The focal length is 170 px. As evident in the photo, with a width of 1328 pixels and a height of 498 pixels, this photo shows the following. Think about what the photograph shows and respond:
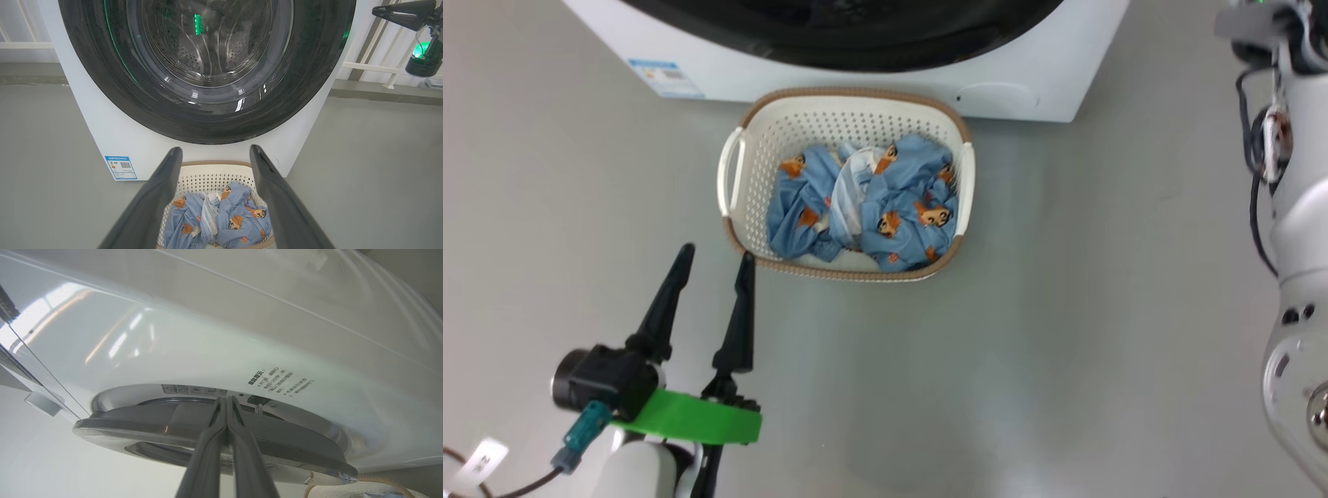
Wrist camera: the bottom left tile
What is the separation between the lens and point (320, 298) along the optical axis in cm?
15.4
